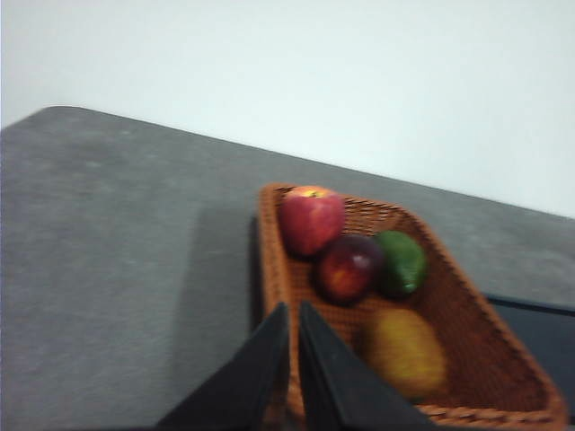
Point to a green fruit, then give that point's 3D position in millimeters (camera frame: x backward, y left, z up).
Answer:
[401,261], at (-385, -101, -43)

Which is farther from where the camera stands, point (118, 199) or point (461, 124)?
point (461, 124)

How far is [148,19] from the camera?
617 mm

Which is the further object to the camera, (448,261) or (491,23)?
(491,23)

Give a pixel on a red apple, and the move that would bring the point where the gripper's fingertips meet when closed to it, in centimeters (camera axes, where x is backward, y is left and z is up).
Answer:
[311, 219], offset (-27.0, -1.6, 2.6)

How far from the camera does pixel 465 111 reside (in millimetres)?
738

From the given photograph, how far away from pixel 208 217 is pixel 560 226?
0.702 m

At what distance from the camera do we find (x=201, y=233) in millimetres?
436

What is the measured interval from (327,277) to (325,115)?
0.426 meters

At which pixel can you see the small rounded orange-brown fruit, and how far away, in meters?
[405, 351], 0.282 meters

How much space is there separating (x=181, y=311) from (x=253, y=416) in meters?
0.272

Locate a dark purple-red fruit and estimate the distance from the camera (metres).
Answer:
(348, 267), 0.352 metres

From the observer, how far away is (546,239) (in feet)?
2.355

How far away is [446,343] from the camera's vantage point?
350 millimetres

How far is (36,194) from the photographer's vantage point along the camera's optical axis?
0.418 metres

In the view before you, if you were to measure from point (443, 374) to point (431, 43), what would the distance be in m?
0.570

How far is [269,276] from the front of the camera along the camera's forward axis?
300 mm

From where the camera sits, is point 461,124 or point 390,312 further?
point 461,124

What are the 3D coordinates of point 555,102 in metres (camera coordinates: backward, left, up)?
(-0.745, -0.476, 0.206)

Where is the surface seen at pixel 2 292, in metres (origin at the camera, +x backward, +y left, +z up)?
(-0.296, 0.211, -0.055)

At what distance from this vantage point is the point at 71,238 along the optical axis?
0.371 metres
